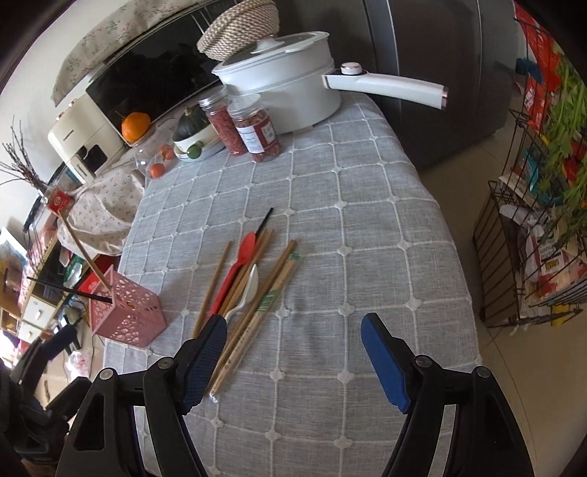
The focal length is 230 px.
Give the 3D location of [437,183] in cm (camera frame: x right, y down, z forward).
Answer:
(45.1, -23.8, 58.9)

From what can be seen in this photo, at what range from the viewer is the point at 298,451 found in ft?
0.538

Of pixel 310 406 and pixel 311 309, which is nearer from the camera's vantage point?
pixel 310 406

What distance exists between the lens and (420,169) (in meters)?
0.594

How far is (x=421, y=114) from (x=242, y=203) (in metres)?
0.490

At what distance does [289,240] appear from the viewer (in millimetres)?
288

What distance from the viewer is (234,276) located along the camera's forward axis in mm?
277

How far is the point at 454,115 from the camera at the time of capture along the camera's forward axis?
1.472 feet

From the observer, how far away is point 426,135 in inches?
18.89

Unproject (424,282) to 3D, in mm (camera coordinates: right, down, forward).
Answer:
(136, 26, 209)

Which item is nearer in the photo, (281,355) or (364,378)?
(364,378)

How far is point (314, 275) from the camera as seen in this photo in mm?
256

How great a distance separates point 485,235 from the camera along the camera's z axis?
15.27 inches

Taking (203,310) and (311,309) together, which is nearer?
(311,309)

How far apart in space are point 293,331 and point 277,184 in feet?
0.733

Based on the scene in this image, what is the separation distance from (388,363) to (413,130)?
0.589m

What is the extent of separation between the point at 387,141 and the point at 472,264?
0.398 meters
